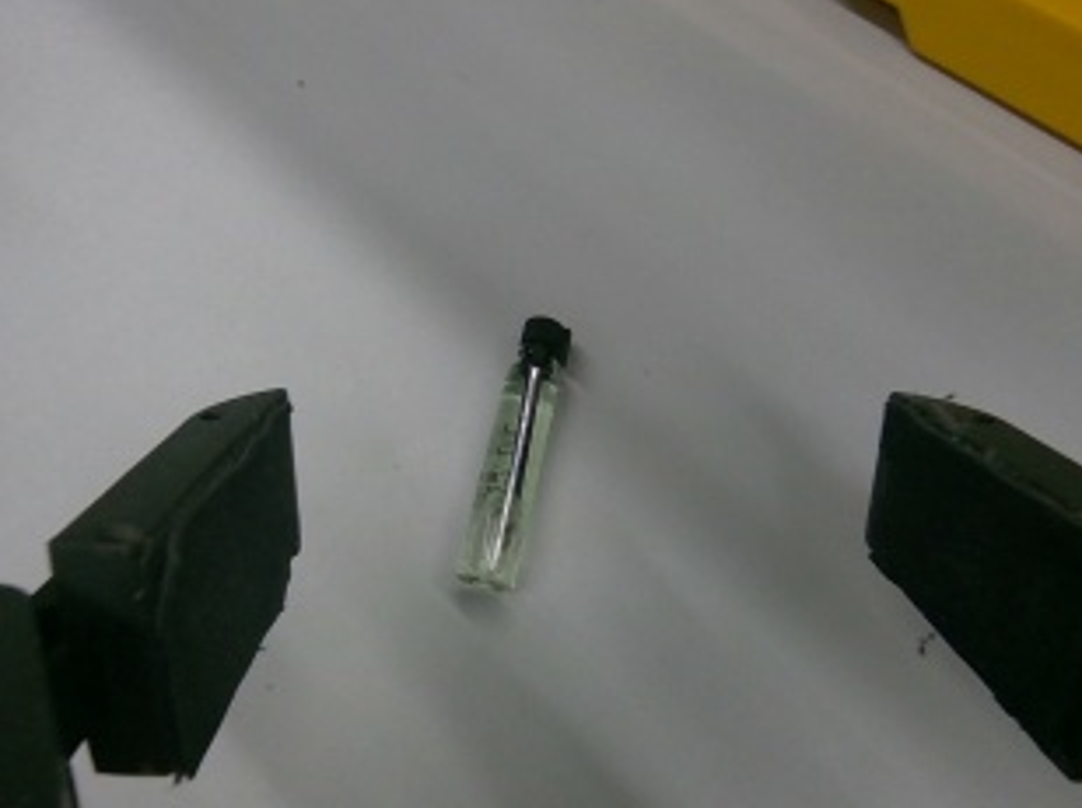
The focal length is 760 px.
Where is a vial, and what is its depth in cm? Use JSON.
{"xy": [488, 561], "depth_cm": 12.9}
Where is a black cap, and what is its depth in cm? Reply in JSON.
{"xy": [548, 334], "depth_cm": 14.5}
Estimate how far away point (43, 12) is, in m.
0.201
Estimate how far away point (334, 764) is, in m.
0.120
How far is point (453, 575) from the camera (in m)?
0.133
